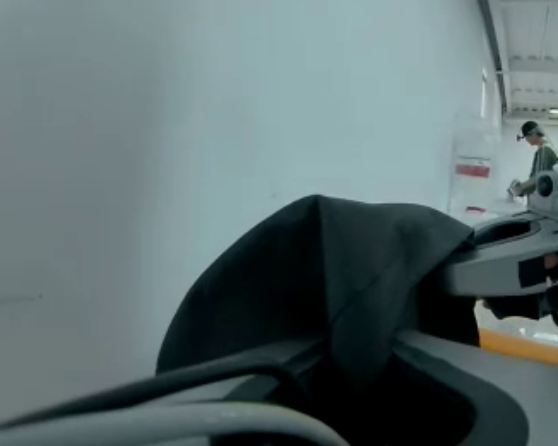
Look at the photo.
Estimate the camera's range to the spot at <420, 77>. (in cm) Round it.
Estimated at 74 centimeters.
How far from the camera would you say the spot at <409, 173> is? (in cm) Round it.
Approximately 79 centimeters.
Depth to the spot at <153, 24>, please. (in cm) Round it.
I'd say 26 centimeters.
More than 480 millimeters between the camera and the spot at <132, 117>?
nope
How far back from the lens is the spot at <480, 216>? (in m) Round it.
The spot at <480, 216> sits about 1.07 meters away.
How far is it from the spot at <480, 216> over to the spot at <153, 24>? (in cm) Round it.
About 146 centimeters apart.
